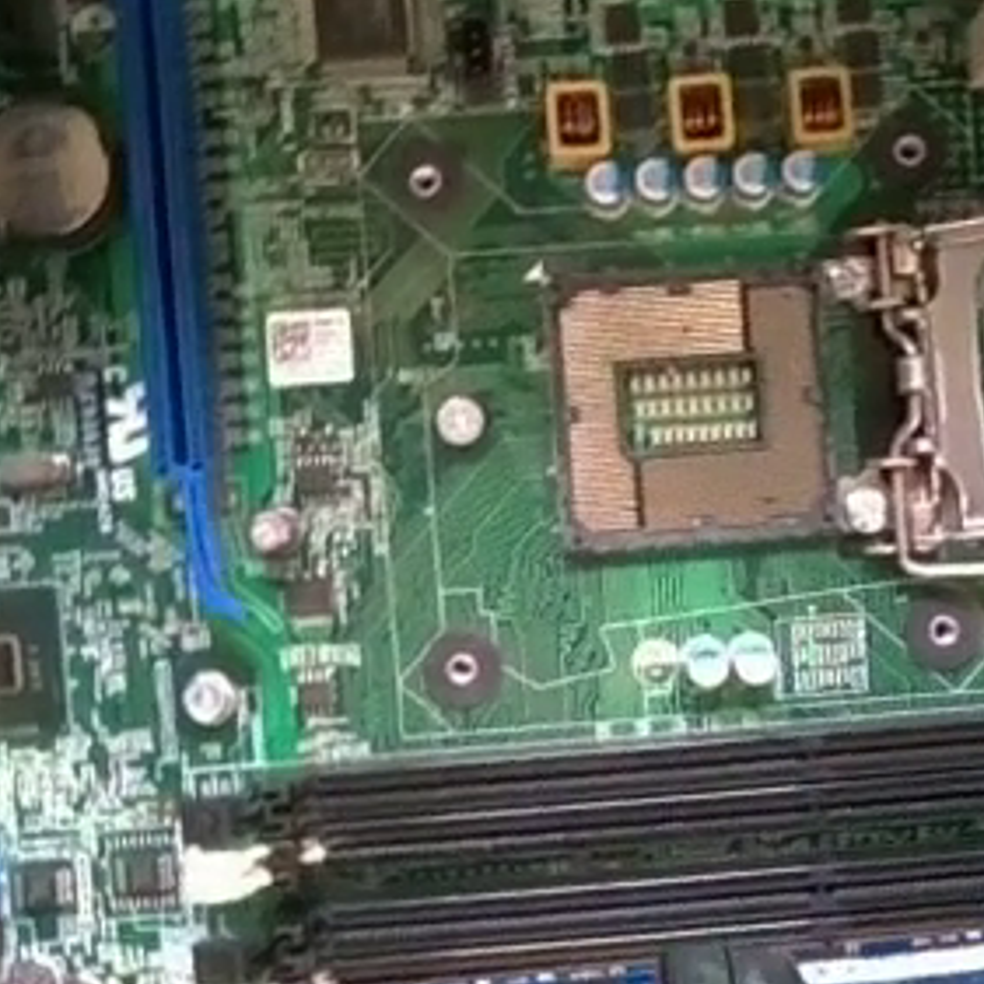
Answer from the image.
What's the minimum gripper opening that fits around the square chip socket at (695, 404)? (Unit: millimeters) -> 40 mm
The green motherboard at (386, 516) to the square chip socket at (695, 404), how far? (Unit: millimeters) -> 51 mm
